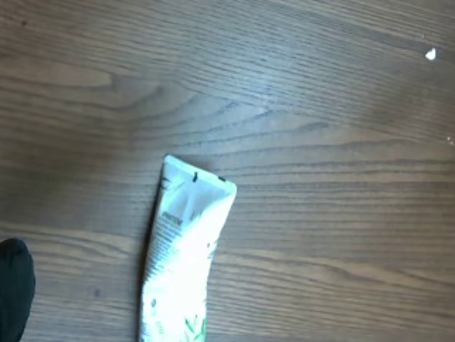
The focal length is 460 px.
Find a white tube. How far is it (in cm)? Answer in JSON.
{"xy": [196, 193], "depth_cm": 33.6}
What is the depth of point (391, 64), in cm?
42.7
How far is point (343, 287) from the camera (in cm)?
41.9
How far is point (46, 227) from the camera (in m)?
0.347
